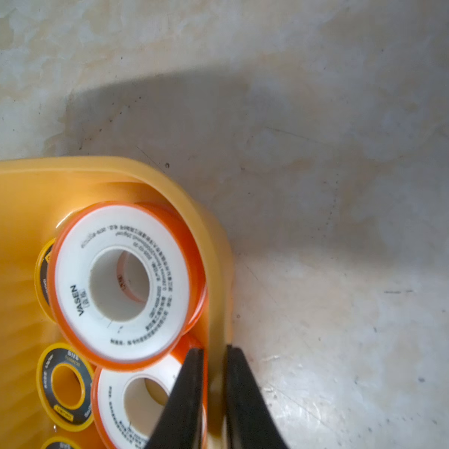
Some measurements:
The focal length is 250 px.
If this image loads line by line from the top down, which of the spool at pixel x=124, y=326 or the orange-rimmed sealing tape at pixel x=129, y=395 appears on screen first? The spool.
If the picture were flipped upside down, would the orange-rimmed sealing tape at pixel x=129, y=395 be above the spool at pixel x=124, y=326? Yes.
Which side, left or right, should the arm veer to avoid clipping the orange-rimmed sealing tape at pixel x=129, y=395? Right.
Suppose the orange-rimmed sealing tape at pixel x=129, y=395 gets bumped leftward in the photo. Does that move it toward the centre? No.
